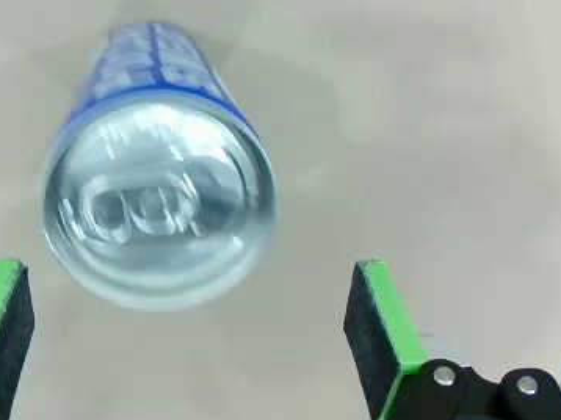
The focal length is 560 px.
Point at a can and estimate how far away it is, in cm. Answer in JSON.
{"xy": [159, 185], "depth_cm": 11.8}
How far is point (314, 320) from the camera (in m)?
0.294
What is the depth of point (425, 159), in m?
0.268
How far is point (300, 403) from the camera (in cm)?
31.5
